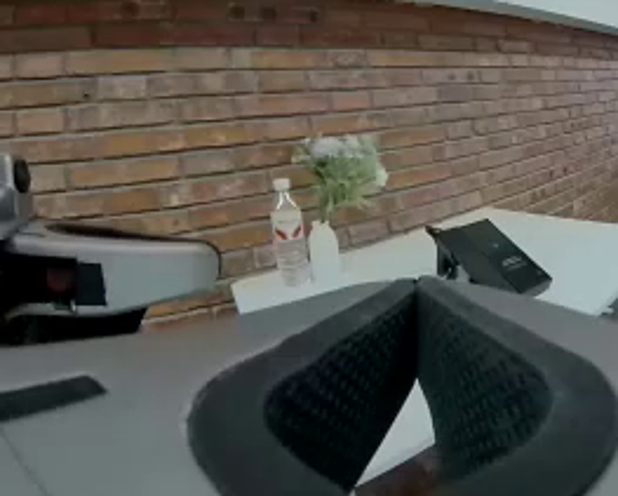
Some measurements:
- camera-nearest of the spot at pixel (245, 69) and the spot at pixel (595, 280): the spot at pixel (595, 280)
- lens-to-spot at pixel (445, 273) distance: 69.3 centimeters
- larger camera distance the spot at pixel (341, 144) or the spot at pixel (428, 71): the spot at pixel (428, 71)
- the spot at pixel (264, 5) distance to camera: 75.1 centimeters
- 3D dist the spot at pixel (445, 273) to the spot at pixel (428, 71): 62.9 centimeters
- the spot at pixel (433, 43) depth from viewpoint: 90.7 centimeters
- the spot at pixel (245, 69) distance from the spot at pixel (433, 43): 58.5 centimeters
